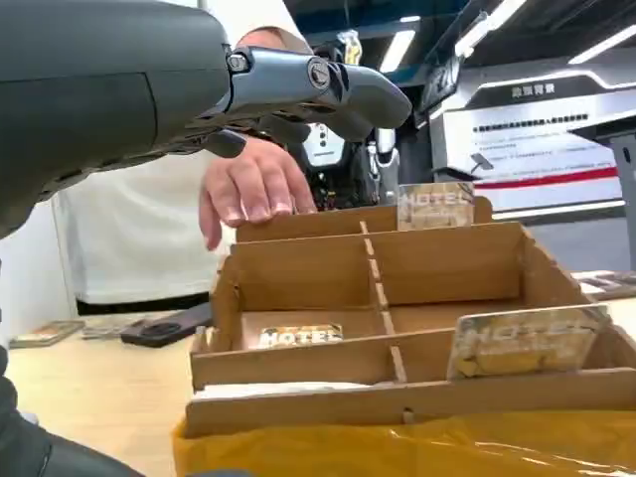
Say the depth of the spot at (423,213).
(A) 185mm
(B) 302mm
B
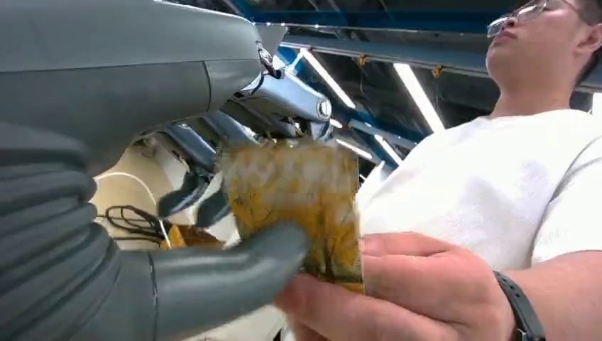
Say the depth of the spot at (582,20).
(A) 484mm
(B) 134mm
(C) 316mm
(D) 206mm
A
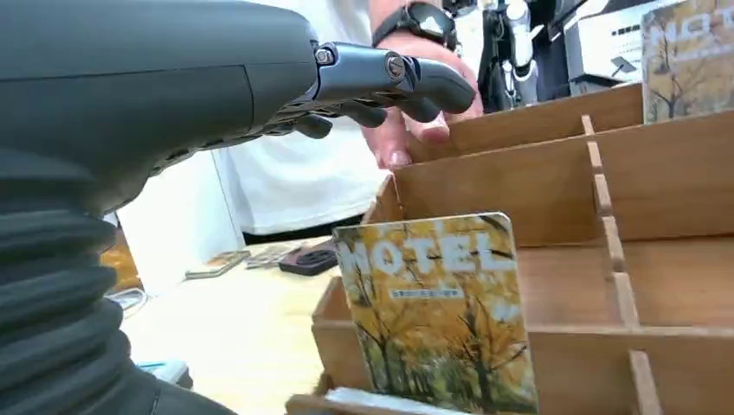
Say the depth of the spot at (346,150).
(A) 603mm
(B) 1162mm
A
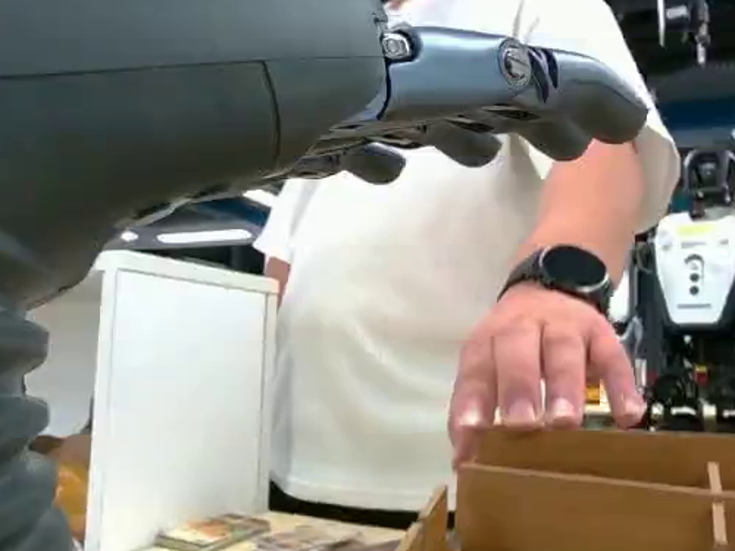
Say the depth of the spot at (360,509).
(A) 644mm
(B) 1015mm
A
